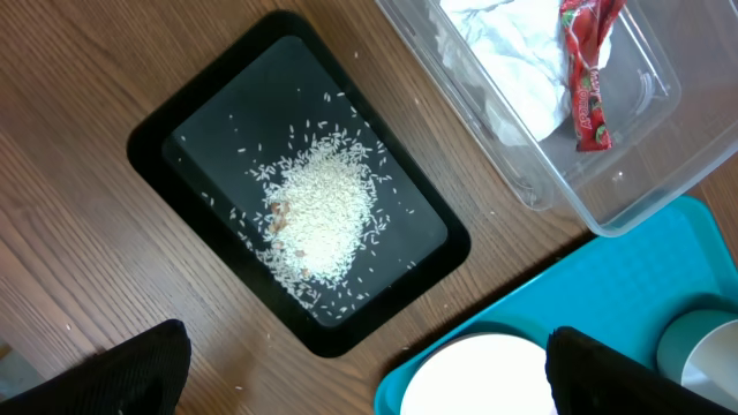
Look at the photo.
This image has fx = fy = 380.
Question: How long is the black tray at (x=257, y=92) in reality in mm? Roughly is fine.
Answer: 297 mm, roughly.

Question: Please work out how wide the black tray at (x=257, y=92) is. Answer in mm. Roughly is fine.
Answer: Looks like 206 mm.

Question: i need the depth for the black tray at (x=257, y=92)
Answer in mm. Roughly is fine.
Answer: The black tray at (x=257, y=92) sits about 339 mm away.

